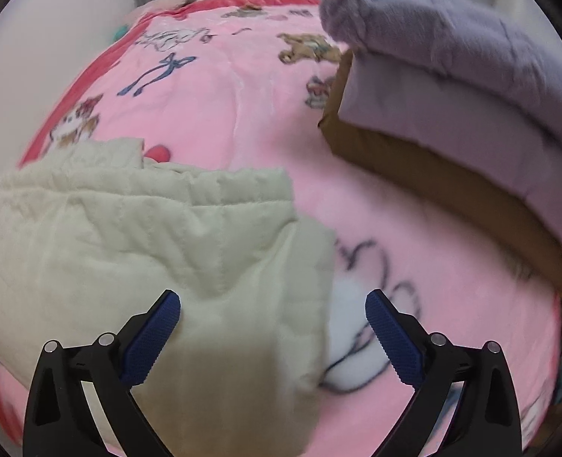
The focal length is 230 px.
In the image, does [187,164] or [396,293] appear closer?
[396,293]

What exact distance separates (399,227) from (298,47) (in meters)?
0.460

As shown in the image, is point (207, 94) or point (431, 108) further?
point (207, 94)

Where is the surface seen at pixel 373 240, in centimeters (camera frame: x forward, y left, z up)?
(22.2, -9.3, -1.2)

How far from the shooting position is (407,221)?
0.758ft

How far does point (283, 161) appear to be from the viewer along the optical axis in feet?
0.858

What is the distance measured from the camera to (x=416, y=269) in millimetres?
206

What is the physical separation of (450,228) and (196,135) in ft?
1.127

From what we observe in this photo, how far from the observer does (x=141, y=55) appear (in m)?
0.449

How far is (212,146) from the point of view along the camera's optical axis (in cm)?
27.0

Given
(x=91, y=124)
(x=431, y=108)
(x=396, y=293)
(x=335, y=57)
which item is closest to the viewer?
(x=431, y=108)

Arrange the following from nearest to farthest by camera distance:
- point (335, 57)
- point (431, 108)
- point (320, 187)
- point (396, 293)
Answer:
point (431, 108) → point (396, 293) → point (320, 187) → point (335, 57)

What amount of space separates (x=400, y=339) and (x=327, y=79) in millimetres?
411

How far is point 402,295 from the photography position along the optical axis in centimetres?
19.6

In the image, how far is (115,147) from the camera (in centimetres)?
19.8

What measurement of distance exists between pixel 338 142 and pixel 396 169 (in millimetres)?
74

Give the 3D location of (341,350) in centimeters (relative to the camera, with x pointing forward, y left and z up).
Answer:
(17.3, -5.2, -10.3)

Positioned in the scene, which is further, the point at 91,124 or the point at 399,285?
the point at 91,124

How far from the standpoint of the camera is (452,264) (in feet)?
0.671

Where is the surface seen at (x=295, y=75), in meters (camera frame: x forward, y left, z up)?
(0.347, -0.028, 0.271)

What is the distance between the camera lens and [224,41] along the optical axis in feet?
1.449

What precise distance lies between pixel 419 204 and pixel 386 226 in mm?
59

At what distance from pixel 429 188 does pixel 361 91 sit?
12.8 centimetres
